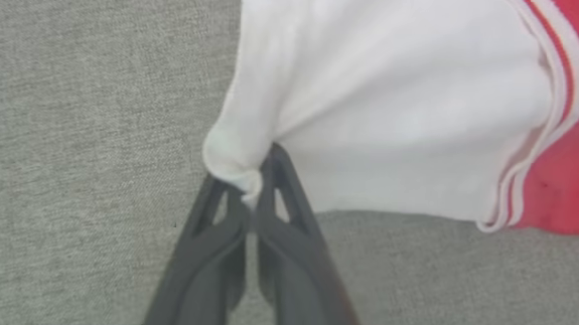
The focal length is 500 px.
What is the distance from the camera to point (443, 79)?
0.489 ft

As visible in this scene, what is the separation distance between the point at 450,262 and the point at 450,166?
4.1 centimetres

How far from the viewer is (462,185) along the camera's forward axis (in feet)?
0.55

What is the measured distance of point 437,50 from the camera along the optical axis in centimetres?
14.6

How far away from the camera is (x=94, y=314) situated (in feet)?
0.55

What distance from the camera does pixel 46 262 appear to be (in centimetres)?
16.8

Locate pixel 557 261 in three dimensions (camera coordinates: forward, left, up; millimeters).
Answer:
(187, -99, -36)

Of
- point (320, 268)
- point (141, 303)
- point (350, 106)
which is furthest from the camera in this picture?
point (141, 303)

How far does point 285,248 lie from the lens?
0.257ft

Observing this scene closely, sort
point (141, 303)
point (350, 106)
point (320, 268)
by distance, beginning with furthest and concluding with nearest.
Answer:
1. point (141, 303)
2. point (350, 106)
3. point (320, 268)

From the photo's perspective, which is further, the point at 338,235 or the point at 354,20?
the point at 338,235

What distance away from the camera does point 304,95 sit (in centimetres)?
13.4

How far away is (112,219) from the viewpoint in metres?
0.17

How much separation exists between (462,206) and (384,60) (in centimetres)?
6.5

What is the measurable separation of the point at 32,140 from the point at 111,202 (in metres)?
0.04

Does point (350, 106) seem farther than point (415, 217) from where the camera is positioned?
No

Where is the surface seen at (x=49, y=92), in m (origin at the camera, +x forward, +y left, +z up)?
(0.177, 0.089, 0.026)

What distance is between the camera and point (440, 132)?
150mm

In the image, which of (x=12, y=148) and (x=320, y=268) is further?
(x=12, y=148)

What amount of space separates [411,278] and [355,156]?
60 millimetres

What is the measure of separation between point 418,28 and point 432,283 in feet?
0.30

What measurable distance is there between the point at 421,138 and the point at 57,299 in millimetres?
131

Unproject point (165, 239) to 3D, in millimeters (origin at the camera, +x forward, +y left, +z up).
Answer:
(173, 43, -27)
